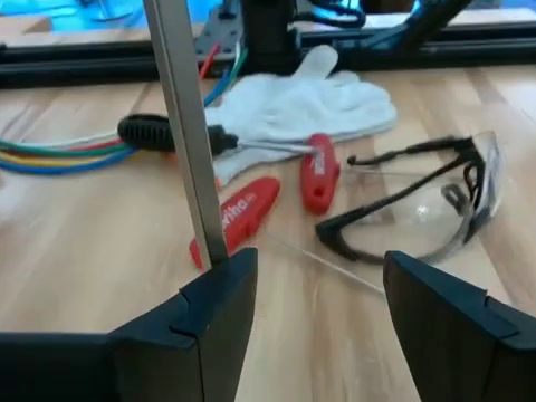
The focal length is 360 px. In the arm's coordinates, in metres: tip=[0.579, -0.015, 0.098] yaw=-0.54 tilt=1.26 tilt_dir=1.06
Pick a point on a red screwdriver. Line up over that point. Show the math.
Red screwdriver: pixel (318, 166)
Spot straight below the gripper: (326, 389)
Gap right in the image ~ 0.006 m (measured parallel to the ground, though from here the point appears left of the landing spot)
Gap up in the image ~ 0.135 m
Image right, in the arm's axes = (cos(yaw), sin(yaw)) = (cos(-0.54), sin(-0.54)) = (0.858, -0.514)
Image up, in the arm's axes = (-sin(yaw), cos(yaw)) = (0.514, 0.858)
Move = gap right * image right + gap up * image up = 0.006 * (0.858, -0.514) + 0.135 * (0.514, 0.858) = (0.075, 0.113) m
Goal = tip + move = (0.579, -0.015) + (0.075, 0.113) = (0.654, 0.098) m
Distance to move = sqrt(0.075**2 + 0.113**2) = 0.136 m
Lined up already (within 0.02 m)? 0.136 >= 0.02, so no
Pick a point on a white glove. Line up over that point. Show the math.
White glove: pixel (278, 109)
Spot straight below the gripper: (326, 389)
Gap right in the image ~ -0.022 m
Gap up in the image ~ 0.205 m
Image right, in the arm's axes = (cos(yaw), sin(yaw)) = (cos(-0.54), sin(-0.54)) = (0.858, -0.514)
Image up, in the arm's axes = (-sin(yaw), cos(yaw)) = (0.514, 0.858)
Move = gap right * image right + gap up * image up = -0.022 * (0.858, -0.514) + 0.205 * (0.514, 0.858) = (0.086, 0.187) m
Goal = tip + move = (0.579, -0.015) + (0.086, 0.187) = (0.665, 0.172) m
Distance to move = sqrt(0.086**2 + 0.187**2) = 0.206 m
Lined up already (within 0.02 m)? 0.206 >= 0.02, so no
